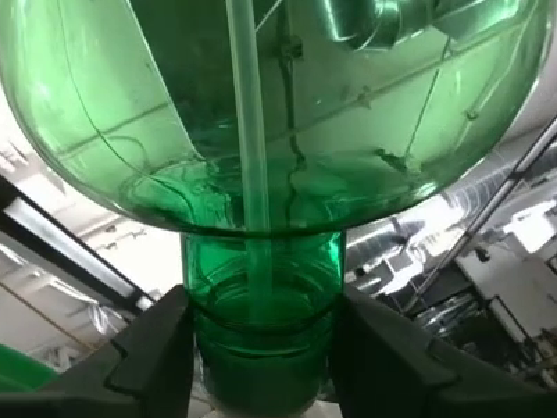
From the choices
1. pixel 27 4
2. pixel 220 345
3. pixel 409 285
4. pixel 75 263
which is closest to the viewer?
pixel 27 4

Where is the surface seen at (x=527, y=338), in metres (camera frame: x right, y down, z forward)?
(2.725, 1.439, 5.315)

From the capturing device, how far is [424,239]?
17.886ft

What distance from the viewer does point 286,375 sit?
0.091 m

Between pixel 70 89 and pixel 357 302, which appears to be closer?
pixel 70 89

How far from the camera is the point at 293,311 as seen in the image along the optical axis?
0.087 m

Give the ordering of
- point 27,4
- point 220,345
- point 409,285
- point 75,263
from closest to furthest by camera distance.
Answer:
point 27,4 < point 220,345 < point 75,263 < point 409,285

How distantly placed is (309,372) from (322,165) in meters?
0.044

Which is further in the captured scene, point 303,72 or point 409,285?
point 409,285

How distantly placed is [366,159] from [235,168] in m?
0.022

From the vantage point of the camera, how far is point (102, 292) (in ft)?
7.225

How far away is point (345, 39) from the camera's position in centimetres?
6.8

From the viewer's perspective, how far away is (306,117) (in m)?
0.072

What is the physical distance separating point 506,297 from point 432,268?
0.848m

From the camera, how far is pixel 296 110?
7.2 cm

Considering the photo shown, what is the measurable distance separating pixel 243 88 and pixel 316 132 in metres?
0.014

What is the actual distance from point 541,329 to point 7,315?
17.665 ft

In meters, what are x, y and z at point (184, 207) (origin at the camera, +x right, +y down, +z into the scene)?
(-0.017, 0.000, 0.079)

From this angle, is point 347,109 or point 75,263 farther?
point 75,263

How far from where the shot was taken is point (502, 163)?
4.560 m

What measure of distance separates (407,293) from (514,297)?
1.270m

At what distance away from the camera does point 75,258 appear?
6.146 feet

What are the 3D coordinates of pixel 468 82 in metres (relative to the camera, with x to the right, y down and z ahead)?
(0.031, -0.021, 0.079)
